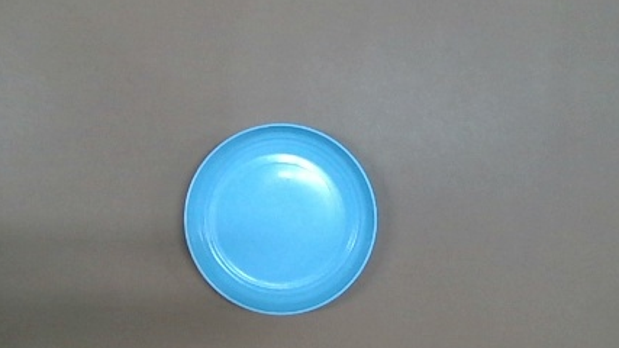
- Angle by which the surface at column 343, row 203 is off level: 11°
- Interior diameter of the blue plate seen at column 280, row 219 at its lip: 18 centimetres
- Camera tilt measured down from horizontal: 88°
